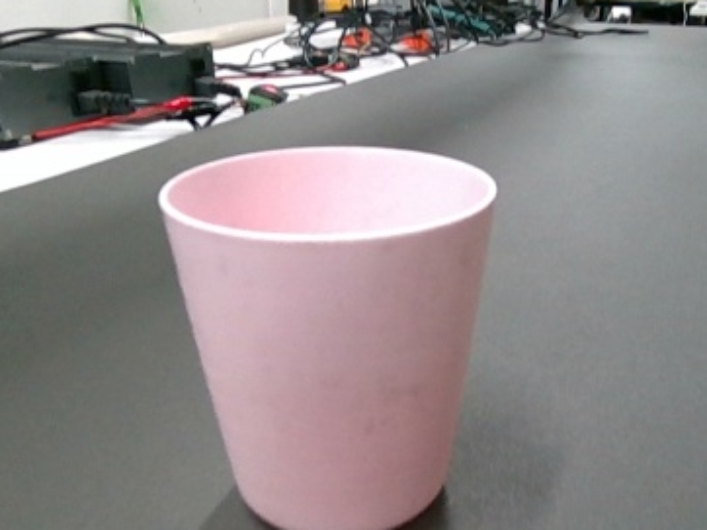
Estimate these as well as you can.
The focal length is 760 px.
more distant: the point at <137, 485> or the cup at <332, 341>:
point at <137, 485>
more distant: the point at <559, 220> or the point at <411, 386>:
point at <559, 220>
more distant: the point at <440, 118> or the point at <385, 163>:
point at <440, 118>
more distant: the point at <450, 311> or the point at <592, 458>:
point at <592, 458>
